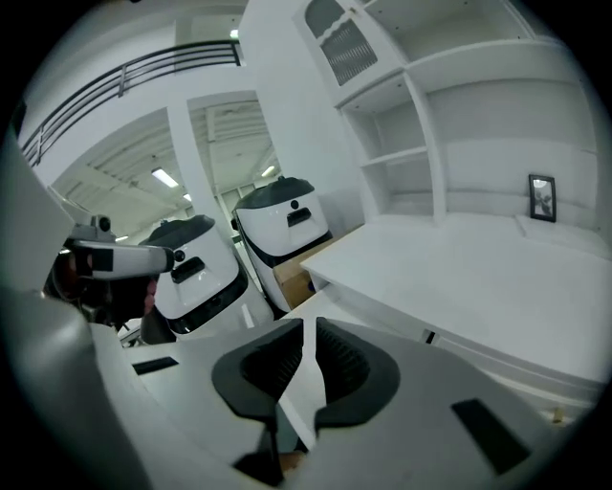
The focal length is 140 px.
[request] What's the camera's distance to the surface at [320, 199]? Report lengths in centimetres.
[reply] 123 centimetres
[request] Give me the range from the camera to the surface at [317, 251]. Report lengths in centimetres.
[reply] 75 centimetres
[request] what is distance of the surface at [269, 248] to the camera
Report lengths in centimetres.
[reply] 86 centimetres
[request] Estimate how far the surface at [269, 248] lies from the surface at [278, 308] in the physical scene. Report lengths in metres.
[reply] 0.56 metres
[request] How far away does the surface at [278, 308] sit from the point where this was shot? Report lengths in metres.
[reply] 1.12 metres
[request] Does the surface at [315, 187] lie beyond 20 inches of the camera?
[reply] Yes
